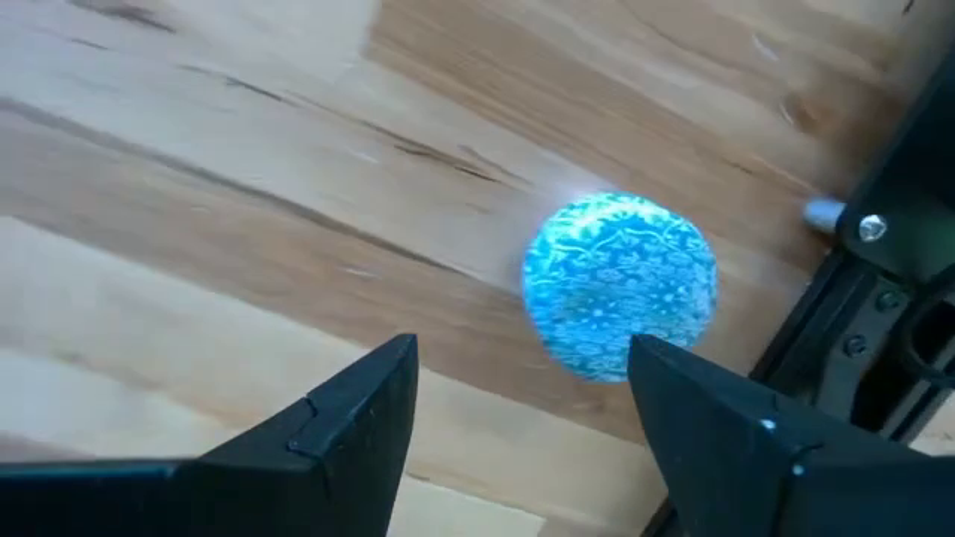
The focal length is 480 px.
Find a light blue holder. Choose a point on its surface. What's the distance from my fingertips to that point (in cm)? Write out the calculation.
Where the fingertips would meet: at (531, 352), depth ≈ 10.9 cm
Light blue holder: at (621, 278), depth ≈ 15.2 cm
Ahead = object depth - fingertip depth = 15.2 - 10.9 = 4.3 cm
Right of the fingertips ≈ 3.2 cm
Down from the fingertips ≈ -1.6 cm
Distance = √(ahead² + right² + down²) = √(4.3² + 3.2² + (-1.6)²) = 5.6 cm
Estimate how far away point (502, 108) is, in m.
0.17
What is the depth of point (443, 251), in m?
0.19
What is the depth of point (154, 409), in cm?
19.5
